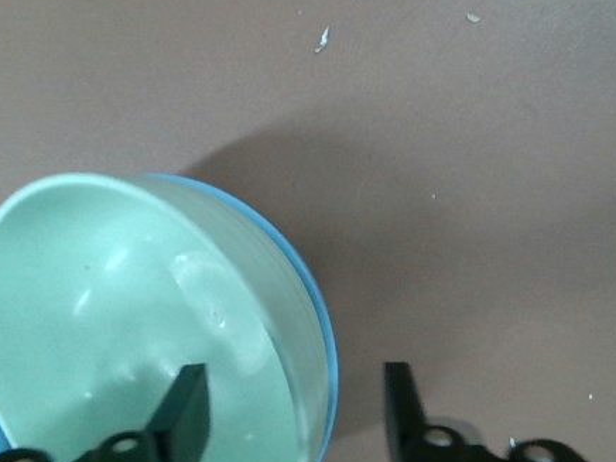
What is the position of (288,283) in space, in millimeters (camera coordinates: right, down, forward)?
(-6, 17, 187)

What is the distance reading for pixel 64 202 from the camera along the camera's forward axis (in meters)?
0.182

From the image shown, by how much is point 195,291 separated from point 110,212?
47mm

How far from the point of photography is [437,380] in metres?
0.231

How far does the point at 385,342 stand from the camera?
23.2 cm

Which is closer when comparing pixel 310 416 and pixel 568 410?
pixel 310 416

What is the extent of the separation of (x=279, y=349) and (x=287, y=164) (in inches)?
3.68

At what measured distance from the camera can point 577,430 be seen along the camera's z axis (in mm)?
223

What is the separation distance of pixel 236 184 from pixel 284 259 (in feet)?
0.163

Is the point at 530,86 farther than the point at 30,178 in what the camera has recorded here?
No

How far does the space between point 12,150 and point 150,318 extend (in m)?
0.105

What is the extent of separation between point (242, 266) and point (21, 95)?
0.153 m

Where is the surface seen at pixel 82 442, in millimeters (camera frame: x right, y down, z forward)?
(-81, 76, 207)

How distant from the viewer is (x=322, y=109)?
219mm

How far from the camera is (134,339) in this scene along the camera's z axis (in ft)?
0.732

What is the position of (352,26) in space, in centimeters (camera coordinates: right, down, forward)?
(1.8, -8.1, 21.1)

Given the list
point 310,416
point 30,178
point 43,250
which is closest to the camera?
point 310,416

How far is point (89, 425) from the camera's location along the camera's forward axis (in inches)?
8.29

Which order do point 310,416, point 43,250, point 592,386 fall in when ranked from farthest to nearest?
point 592,386
point 43,250
point 310,416

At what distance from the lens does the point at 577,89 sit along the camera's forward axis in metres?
0.199

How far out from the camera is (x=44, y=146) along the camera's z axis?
24.7cm
